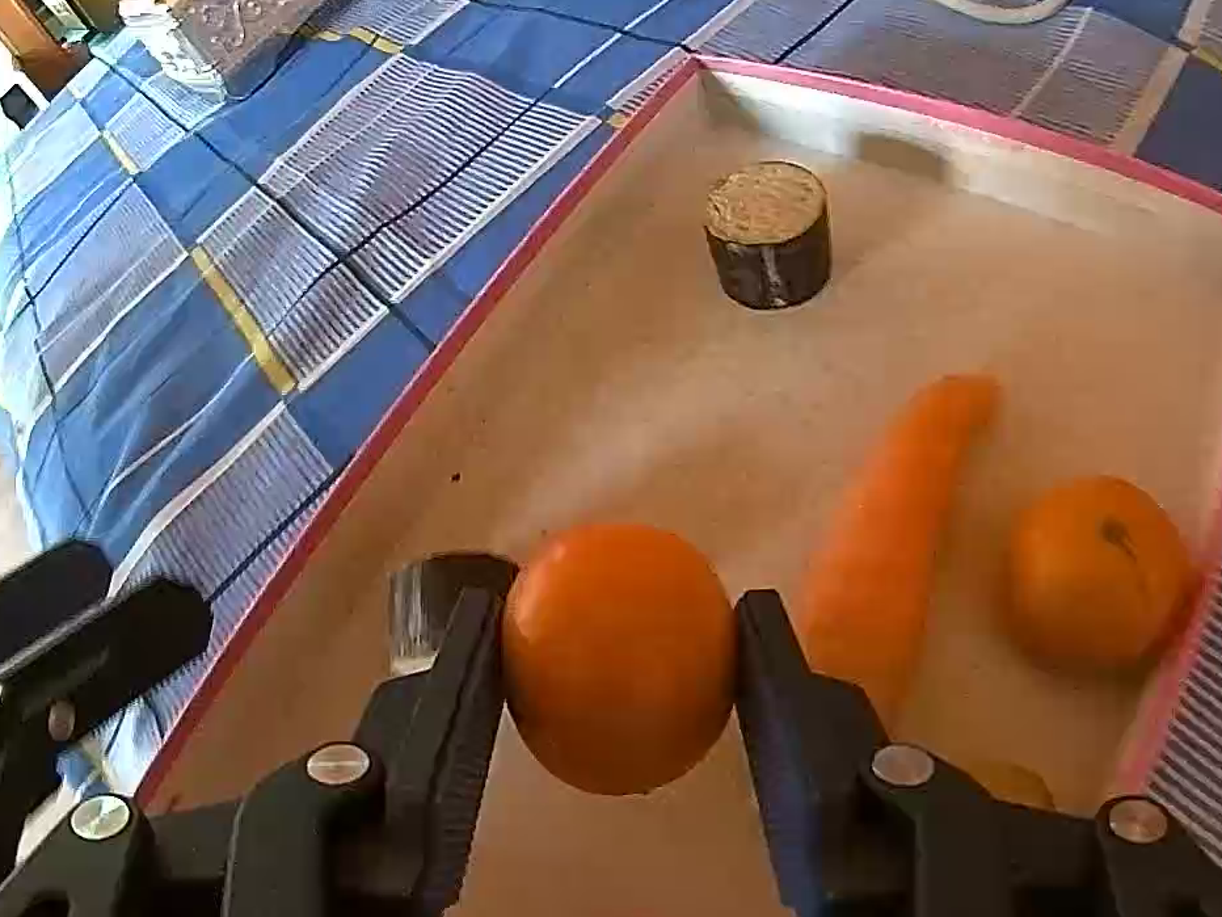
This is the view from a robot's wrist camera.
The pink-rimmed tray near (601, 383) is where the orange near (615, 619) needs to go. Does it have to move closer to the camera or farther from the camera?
farther
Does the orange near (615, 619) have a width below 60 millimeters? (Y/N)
Y
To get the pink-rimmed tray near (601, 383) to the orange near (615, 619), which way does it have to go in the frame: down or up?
down
